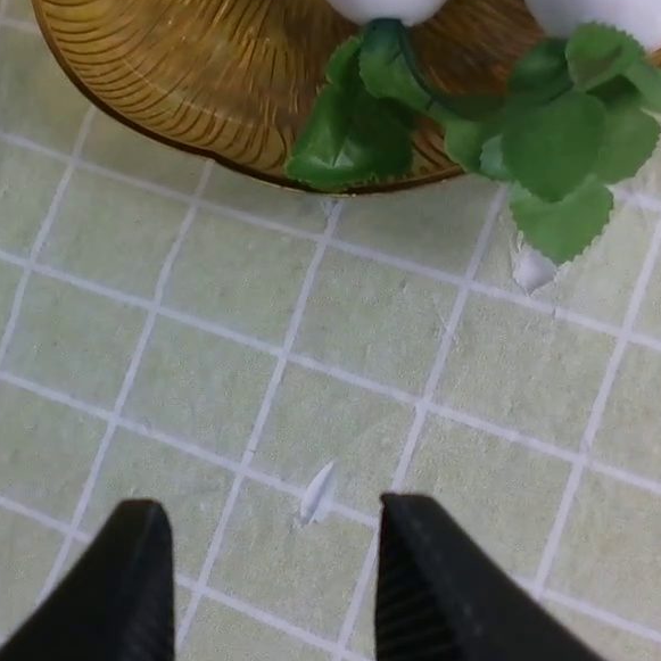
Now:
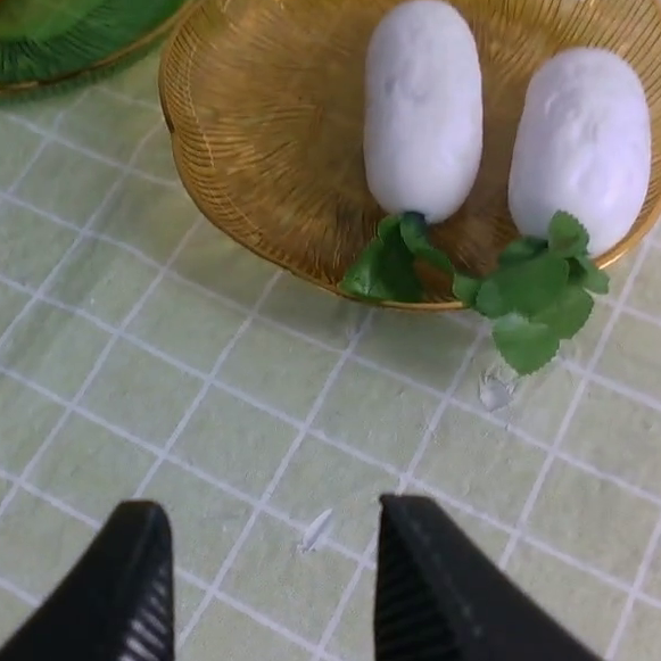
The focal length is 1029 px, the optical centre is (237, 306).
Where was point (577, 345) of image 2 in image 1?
[650, 168]
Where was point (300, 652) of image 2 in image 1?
[316, 655]
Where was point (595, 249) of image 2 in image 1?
[654, 42]
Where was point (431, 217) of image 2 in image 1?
[411, 20]
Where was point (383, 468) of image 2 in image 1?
[393, 395]
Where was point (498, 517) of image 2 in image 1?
[554, 439]
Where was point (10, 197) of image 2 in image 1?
out of view
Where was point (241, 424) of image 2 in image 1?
[203, 363]
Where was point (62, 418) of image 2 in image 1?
out of view
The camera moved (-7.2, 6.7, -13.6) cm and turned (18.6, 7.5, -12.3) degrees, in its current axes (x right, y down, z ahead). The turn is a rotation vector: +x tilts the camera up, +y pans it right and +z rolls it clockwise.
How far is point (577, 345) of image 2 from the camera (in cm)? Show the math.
In image 1: (650, 168)
Lens distortion: small
Without the rotation = (650, 168) rotated by (-18.6, -7.5, 12.3) degrees = (491, 578)
Disparity in y = 578 - 345 = 233 px
Pixels from centre = 578 - 306 = 272 px
Depth = (focal length · move down - pixels from centre · move ahead) / disparity = (1029 · 6.7 - 272 · (-13.6)) / 233 = (6894.3 - (-3699.2)) / 233 = 10593.5 / 233 = 45.5 cm
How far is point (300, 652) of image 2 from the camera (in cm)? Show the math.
In image 1: (316, 655)
Lens distortion: small
Without the rotation = (316, 655) rotated by (-18.6, -7.5, 12.3) degrees = (51, 1086)
Disparity in y = 1086 - 652 = 434 px
Pixels from centre = 1086 - 306 = 780 px
Depth = (focal length · move down - pixels from centre · move ahead) / disparity = (1029 · 6.7 - 780 · (-13.6)) / 434 = (6894.3 - (-10608)) / 434 = 17502.3 / 434 = 40.3 cm
